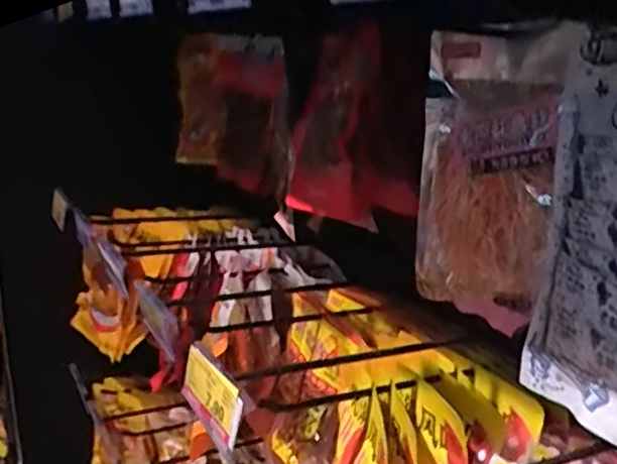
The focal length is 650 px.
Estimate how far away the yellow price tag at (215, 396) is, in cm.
46.4
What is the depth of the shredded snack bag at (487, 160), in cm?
54.1
